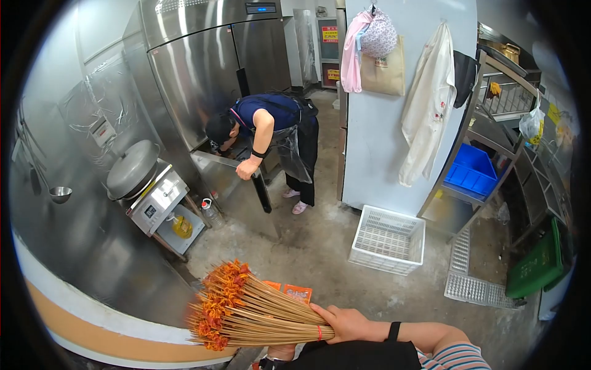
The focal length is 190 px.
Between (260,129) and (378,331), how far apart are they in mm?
833

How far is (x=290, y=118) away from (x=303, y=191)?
0.76 m

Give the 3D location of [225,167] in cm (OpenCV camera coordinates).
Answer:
(-64.4, -14.6, 161.1)

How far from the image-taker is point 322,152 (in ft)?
18.82

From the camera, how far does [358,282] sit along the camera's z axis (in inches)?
48.80

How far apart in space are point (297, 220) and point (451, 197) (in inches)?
56.12

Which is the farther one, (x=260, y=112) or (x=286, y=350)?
(x=260, y=112)

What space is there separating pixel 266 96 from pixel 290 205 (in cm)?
105.4

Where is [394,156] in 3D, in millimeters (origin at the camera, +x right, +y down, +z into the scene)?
(601, -169, 1058)

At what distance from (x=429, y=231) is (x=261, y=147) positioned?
1484mm

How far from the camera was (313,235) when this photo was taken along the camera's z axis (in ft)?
5.36

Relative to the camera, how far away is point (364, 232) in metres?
1.50

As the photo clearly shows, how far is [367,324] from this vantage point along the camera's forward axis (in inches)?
12.67

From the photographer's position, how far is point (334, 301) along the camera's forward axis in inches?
45.52

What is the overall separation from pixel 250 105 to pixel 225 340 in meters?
1.03

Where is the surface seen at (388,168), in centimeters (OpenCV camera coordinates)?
(60.1, -10.3, 115.4)

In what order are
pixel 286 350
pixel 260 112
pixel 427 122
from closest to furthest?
pixel 286 350
pixel 427 122
pixel 260 112

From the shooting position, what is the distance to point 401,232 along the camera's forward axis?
4.580ft

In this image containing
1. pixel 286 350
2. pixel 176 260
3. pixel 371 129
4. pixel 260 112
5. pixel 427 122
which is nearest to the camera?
pixel 286 350

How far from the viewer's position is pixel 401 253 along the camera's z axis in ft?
4.35

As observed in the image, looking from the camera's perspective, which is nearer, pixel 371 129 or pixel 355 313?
pixel 355 313

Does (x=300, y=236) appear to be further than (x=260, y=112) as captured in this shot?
Yes

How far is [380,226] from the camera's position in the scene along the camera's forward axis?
1.46m
